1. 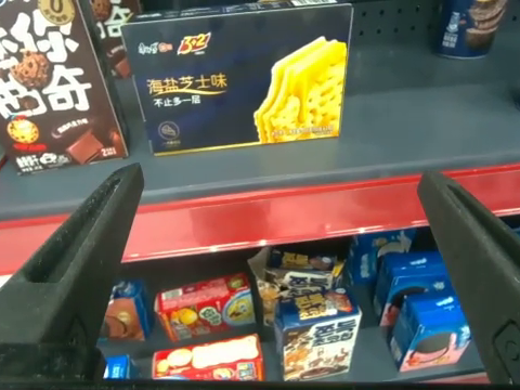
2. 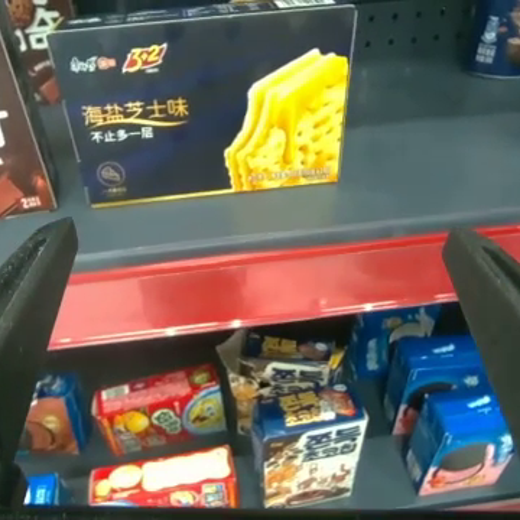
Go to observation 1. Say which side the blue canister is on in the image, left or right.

right

